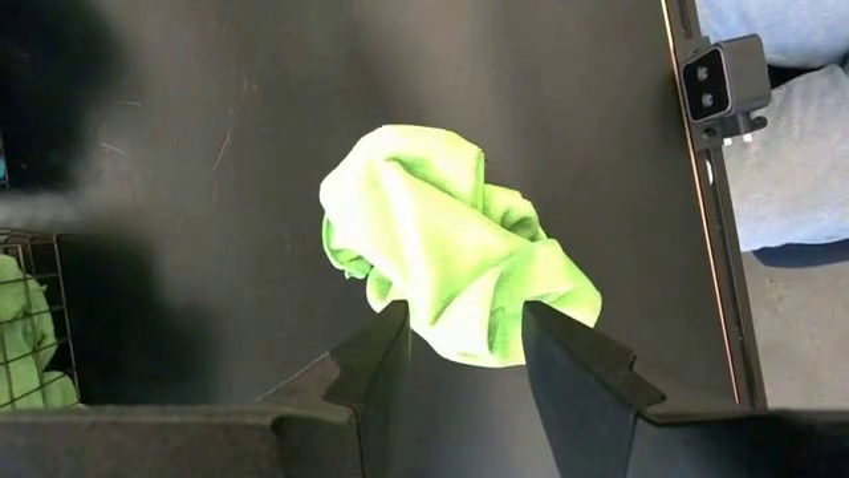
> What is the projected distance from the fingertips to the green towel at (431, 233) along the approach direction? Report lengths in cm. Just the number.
17.2
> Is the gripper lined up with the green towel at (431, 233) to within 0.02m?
no
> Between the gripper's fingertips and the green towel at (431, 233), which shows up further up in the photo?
the green towel at (431, 233)
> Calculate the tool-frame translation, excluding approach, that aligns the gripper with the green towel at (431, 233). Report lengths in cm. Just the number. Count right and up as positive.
[-0.8, -3.5]
